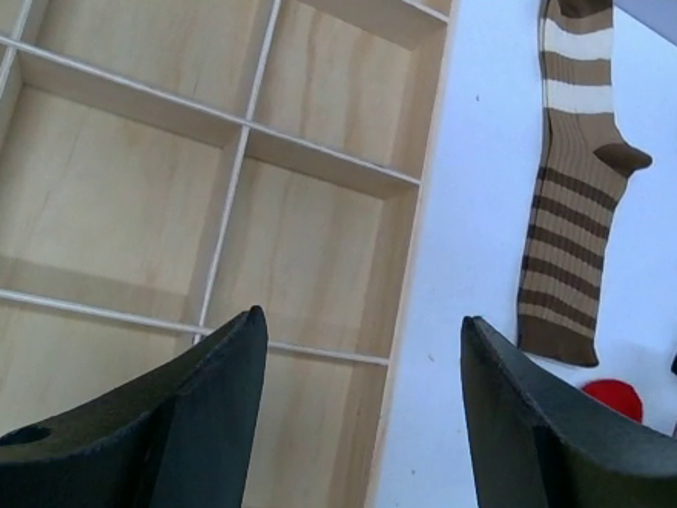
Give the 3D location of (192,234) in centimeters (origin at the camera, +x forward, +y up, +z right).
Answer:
(34.9, 1.1, -8.2)

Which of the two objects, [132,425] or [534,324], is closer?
[132,425]

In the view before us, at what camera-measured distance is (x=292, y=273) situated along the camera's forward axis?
0.371 metres

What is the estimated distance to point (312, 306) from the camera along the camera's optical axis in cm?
37.4

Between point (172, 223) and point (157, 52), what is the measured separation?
0.098m

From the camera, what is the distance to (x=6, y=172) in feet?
1.035

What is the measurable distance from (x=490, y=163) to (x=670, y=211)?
0.203 m

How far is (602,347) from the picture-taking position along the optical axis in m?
0.471

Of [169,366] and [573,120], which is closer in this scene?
[169,366]

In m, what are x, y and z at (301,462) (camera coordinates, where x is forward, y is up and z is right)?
(0.362, -0.125, -0.022)

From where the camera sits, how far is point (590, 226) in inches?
18.40

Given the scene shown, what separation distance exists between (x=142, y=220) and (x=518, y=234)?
0.267 m

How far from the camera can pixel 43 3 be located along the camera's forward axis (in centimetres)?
31.6

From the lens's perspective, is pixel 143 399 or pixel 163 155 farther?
pixel 163 155

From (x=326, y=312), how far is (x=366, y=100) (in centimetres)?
14.3

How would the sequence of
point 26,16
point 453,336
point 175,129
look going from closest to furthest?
point 26,16 < point 175,129 < point 453,336

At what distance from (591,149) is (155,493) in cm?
46.6

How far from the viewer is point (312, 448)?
0.365 meters

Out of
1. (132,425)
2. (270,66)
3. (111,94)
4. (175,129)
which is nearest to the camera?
(132,425)

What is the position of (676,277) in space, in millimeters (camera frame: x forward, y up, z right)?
(514, -21, 303)

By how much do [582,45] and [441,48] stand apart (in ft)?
0.583

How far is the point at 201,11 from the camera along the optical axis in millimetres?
361

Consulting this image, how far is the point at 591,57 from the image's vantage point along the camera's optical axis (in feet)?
1.598
